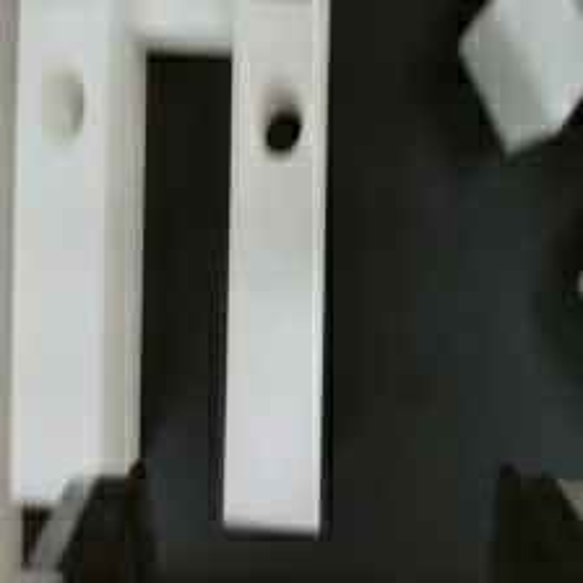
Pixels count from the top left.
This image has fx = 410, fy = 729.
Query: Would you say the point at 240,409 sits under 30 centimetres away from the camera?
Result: yes
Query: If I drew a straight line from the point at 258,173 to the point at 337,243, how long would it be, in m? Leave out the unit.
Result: 0.040
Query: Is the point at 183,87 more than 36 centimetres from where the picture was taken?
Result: no
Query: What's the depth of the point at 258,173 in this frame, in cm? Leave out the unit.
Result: 13.1
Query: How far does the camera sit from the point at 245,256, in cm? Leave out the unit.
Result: 13.2
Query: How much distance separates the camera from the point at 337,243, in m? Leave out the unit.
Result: 0.158
